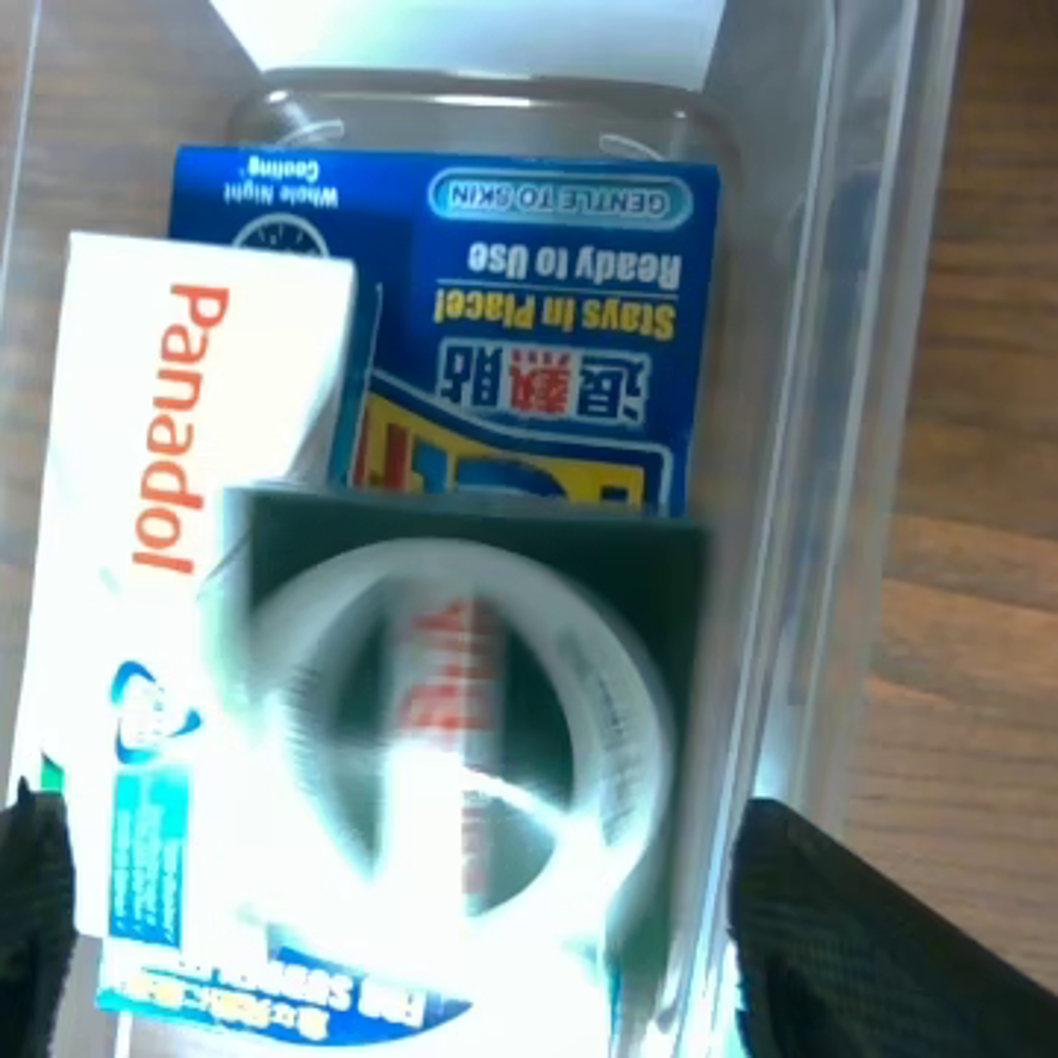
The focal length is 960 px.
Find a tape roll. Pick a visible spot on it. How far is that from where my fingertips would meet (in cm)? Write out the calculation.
Where the fingertips would meet: pixel (400, 875), depth ≈ 9.5 cm
Tape roll: pixel (315, 618), depth ≈ 15.0 cm
Forward = object depth − fingertip depth = 15.0 − 9.5 = 5.5 cm
Right of the fingertips ≈ -1.3 cm
Down from the fingertips ≈ -2.0 cm
Straight-line distance = √(forward² + right² + down²) = √(5.5² + (-1.3)² + (-2.0)²) = 6.0 cm
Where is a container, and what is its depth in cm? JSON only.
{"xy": [10, 107], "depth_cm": 14.3}
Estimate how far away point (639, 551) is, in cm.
13.9
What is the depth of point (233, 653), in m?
0.153
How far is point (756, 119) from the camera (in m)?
0.191
